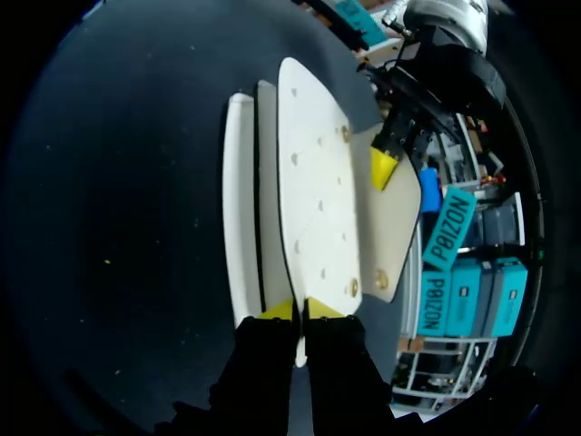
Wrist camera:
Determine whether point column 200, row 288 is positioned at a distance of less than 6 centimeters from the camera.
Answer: No
